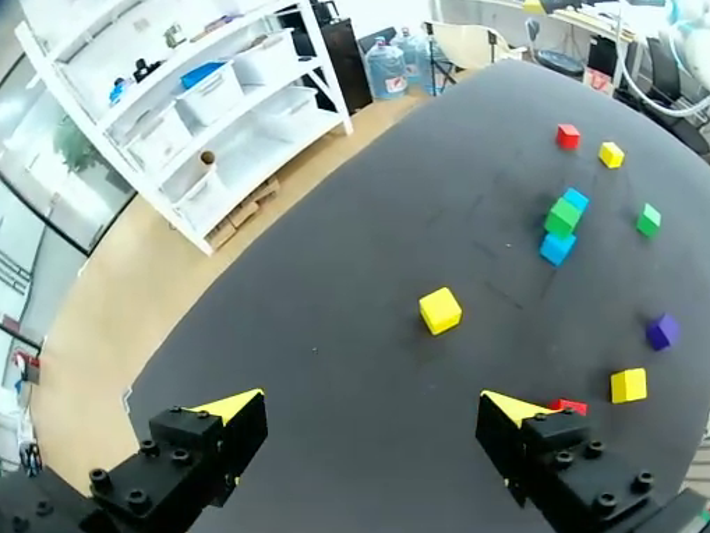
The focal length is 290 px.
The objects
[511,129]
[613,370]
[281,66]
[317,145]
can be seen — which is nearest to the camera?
[613,370]

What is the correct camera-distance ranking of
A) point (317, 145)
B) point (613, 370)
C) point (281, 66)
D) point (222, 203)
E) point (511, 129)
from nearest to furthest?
point (613, 370) → point (511, 129) → point (281, 66) → point (222, 203) → point (317, 145)

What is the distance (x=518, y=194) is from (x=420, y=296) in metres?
0.203

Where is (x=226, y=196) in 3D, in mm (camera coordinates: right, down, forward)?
(-697, -390, 1460)

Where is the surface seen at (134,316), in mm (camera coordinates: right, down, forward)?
(-1455, 290, 1511)

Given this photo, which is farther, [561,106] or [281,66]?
[281,66]

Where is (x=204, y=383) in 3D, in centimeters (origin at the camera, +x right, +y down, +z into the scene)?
(-19.9, 14.7, 32.5)

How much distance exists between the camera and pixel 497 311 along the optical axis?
280mm

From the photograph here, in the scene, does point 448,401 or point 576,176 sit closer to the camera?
point 448,401

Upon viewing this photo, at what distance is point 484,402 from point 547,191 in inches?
14.30

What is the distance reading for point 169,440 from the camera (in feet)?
0.199

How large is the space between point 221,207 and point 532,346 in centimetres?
158.1

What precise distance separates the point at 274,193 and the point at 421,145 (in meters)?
1.347

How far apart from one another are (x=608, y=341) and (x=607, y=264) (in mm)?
100

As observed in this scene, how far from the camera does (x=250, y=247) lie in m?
0.417

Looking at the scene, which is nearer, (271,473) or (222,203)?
(271,473)

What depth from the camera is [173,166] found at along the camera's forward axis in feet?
3.694

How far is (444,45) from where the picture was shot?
4.211 ft

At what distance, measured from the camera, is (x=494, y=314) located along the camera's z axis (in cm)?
28.0

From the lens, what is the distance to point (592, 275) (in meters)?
0.264

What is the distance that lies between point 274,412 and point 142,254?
7.030 feet

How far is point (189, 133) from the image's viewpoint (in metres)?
1.104

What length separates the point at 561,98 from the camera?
44.7 cm
